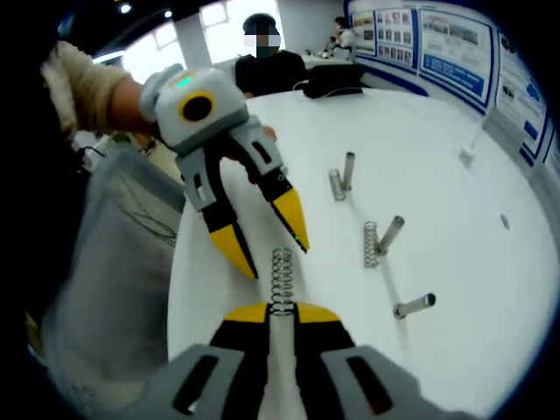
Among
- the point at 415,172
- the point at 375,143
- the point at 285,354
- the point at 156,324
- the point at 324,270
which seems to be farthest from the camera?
the point at 375,143

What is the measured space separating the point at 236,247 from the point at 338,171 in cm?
19.1

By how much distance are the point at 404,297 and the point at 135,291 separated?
0.35 m

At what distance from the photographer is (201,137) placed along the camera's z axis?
0.459 feet

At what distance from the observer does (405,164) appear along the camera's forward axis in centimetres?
26.4

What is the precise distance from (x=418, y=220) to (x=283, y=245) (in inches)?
7.19

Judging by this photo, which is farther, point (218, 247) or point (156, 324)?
point (156, 324)

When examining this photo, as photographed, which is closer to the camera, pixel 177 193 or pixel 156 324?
pixel 156 324

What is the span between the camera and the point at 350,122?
0.37 metres

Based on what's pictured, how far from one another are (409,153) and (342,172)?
0.543 ft

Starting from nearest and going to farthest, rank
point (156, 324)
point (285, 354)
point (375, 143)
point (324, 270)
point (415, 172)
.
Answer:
1. point (285, 354)
2. point (324, 270)
3. point (156, 324)
4. point (415, 172)
5. point (375, 143)

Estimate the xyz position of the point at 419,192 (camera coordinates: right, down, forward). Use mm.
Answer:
(208, -36, 223)

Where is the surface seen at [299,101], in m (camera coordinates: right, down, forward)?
(0.051, -0.354, 0.489)

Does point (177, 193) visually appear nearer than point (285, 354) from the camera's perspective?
No

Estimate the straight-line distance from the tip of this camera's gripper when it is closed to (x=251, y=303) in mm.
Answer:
63

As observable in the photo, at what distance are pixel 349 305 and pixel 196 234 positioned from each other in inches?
8.22

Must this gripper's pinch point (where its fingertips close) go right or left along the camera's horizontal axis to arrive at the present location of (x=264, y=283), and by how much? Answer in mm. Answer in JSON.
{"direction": "left", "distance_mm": 23}

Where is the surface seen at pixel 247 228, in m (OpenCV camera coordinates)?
(-0.045, 0.016, 0.226)

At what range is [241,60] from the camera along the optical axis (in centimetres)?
81.0

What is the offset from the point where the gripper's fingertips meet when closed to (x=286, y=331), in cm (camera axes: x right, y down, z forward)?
(-0.1, 4.6, 2.4)

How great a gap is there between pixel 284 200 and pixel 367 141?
10.88 inches

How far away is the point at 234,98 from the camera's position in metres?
0.12

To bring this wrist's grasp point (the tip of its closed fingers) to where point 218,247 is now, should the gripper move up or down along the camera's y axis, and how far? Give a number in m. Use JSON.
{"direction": "up", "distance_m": 0.038}

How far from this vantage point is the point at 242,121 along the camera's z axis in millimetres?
150

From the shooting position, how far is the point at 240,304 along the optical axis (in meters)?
0.17

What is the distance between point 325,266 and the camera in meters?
0.18

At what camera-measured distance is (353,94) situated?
0.52m
